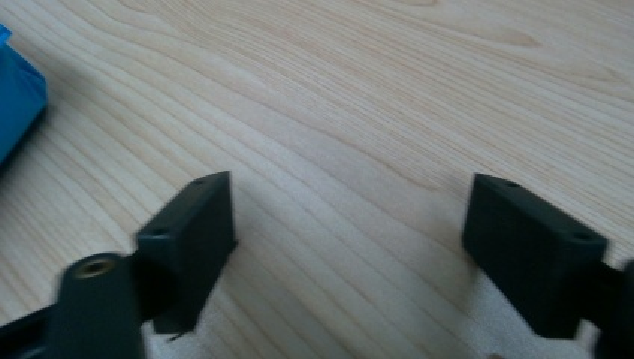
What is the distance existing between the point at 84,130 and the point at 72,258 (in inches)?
2.00

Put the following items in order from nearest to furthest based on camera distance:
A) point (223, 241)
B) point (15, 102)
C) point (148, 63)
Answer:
point (223, 241)
point (15, 102)
point (148, 63)

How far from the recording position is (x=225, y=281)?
9.7cm

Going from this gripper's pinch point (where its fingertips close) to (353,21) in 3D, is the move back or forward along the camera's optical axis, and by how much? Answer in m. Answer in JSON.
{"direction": "forward", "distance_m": 0.041}

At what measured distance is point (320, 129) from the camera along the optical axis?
12.4cm

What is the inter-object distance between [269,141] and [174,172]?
0.036 m

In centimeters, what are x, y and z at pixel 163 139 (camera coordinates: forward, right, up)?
(12.2, -5.7, 1.5)

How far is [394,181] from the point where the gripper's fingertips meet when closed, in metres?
0.019

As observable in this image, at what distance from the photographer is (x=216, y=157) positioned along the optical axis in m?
0.118

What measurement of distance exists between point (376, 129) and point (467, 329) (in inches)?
2.84

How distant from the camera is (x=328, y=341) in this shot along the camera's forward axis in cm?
8.9

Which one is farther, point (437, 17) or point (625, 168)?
point (437, 17)

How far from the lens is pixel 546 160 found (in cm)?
11.7

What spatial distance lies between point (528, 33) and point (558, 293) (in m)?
0.137

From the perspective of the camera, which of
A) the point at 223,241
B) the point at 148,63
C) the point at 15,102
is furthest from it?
the point at 148,63

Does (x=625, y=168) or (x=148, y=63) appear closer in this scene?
(x=625, y=168)

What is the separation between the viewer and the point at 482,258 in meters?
0.084

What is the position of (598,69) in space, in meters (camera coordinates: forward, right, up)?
(0.138, 0.121, 0.047)

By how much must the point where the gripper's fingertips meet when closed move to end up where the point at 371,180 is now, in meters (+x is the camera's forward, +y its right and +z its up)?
(0.001, 0.010, 0.006)

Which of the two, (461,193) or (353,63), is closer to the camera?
(461,193)

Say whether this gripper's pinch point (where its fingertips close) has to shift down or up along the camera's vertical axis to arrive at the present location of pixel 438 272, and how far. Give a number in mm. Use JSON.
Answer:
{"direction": "down", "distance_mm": 22}

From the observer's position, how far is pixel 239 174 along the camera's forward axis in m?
0.115

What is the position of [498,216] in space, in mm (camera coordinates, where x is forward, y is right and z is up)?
(75, 42, -9)

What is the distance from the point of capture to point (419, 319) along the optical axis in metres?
0.092

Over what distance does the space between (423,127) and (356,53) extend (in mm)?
47

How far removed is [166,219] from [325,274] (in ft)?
0.165

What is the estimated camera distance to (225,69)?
13.9cm
